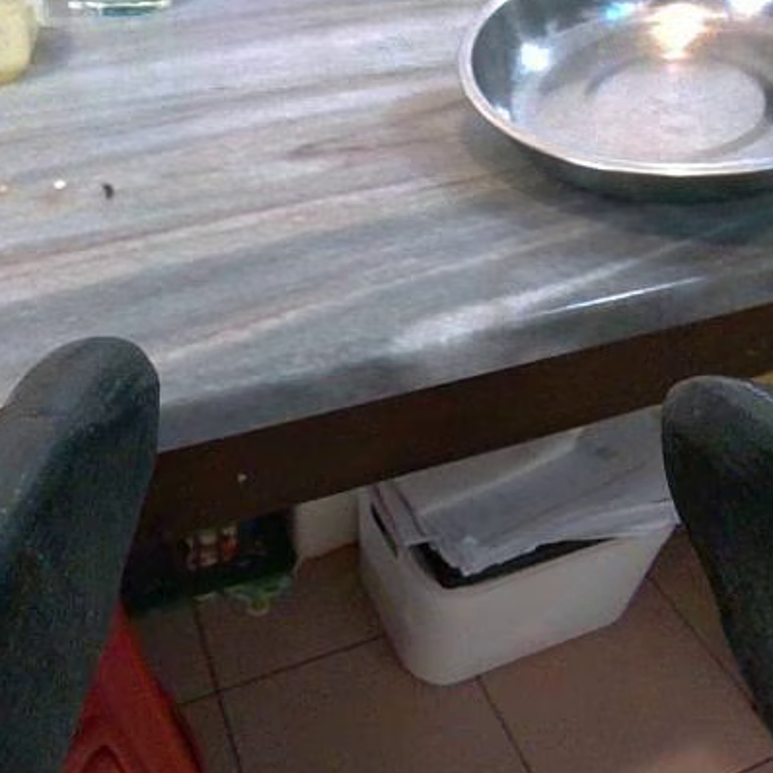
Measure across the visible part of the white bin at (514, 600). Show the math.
Real size ≈ 30.5 cm
Edges: (366, 583), (621, 613)
Size in the image = √((621 − 366)² + (613 − 583)²) = 257 px
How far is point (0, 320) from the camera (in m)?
0.206
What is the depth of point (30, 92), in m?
0.337
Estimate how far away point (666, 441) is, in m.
0.101
